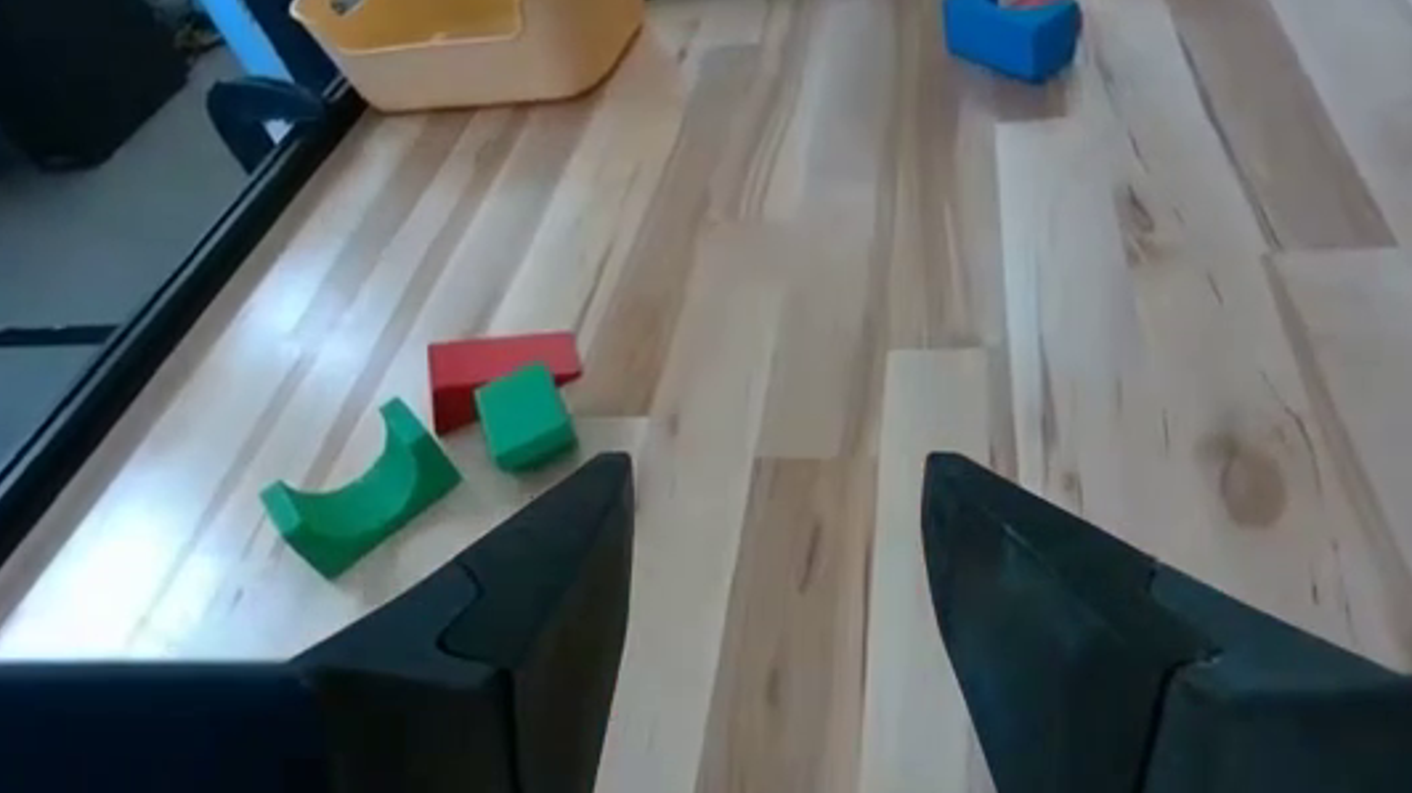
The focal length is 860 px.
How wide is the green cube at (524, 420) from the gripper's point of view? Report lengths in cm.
3.0cm or so.
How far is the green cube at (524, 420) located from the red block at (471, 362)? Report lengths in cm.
Estimated: 4.9cm.
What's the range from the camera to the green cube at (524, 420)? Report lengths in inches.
12.4in, roughly.
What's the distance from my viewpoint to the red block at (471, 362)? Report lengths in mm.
348mm or so.
